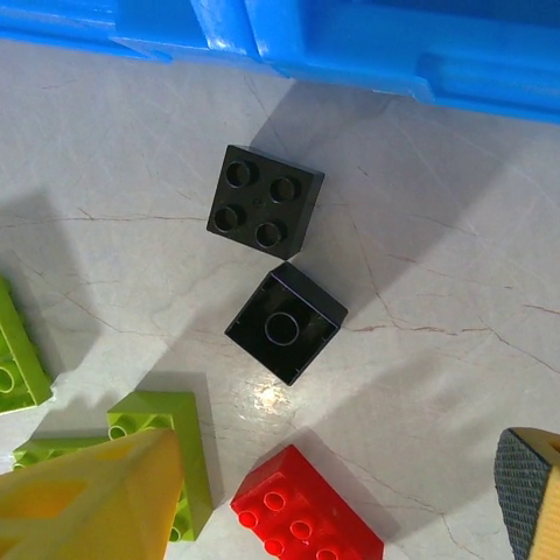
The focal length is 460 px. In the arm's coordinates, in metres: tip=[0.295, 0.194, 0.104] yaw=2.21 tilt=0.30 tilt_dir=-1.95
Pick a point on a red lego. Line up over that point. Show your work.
Red lego: at (303, 522)
Going straight down, the gripper lands at: (376, 324)
Offset right in the image ≈ -0.027 m
Offset up in the image ≈ -0.078 m
Image right, in the arm's axes = (cos(yaw), sin(yaw)) = (cos(2.21), sin(2.21)) = (-0.597, 0.803)
Image up, in the arm's axes = (-sin(yaw), cos(yaw)) = (-0.803, -0.597)
Move = offset right * image right + offset up * image up = -0.027 * (-0.597, 0.803) + (-0.078) * (-0.803, -0.597) = (0.079, 0.025) m
New position = tip + move = (0.295, 0.194) + (0.079, 0.025) = (0.374, 0.219) m
Length of the move = sqrt(0.079^2 + 0.025^2) = 0.083 m
Lined up before the move (within 0.02 m)? 0.083 >= 0.02, so no
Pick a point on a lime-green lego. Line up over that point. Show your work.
Lime-green lego: at (7, 378)
Going straight down, the gripper lands at: (376, 324)
Offset right in the image ≈ -0.173 m
Offset up in the image ≈ -0.032 m
Image right, in the arm's axes = (cos(yaw), sin(yaw)) = (cos(2.21), sin(2.21)) = (-0.597, 0.803)
Image up, in the arm's axes = (-sin(yaw), cos(yaw)) = (-0.803, -0.597)
Move = offset right * image right + offset up * image up = -0.173 * (-0.597, 0.803) + (-0.032) * (-0.803, -0.597) = (0.129, -0.120) m
New position = tip + move = (0.295, 0.194) + (0.129, -0.120) = (0.424, 0.074) m
Length of the move = sqrt(0.129^2 + (-0.120)^2) = 0.176 m
Lined up before the move (within 0.02 m)? 0.176 >= 0.02, so no
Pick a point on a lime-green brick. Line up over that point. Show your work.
Lime-green brick: at (33, 452)
Going straight down, the gripper lands at: (376, 324)
Offset right in the image ≈ -0.165 m
Offset up in the image ≈ -0.069 m
Image right, in the arm's axes = (cos(yaw), sin(yaw)) = (cos(2.21), sin(2.21)) = (-0.597, 0.803)
Image up, in the arm's axes = (-sin(yaw), cos(yaw)) = (-0.803, -0.597)
Move = offset right * image right + offset up * image up = -0.165 * (-0.597, 0.803) + (-0.069) * (-0.803, -0.597) = (0.154, -0.091) m
New position = tip + move = (0.295, 0.194) + (0.154, -0.091) = (0.449, 0.103) m
Length of the move = sqrt(0.154^2 + (-0.091)^2) = 0.179 m
Lined up before the move (within 0.02 m)? 0.179 >= 0.02, so no
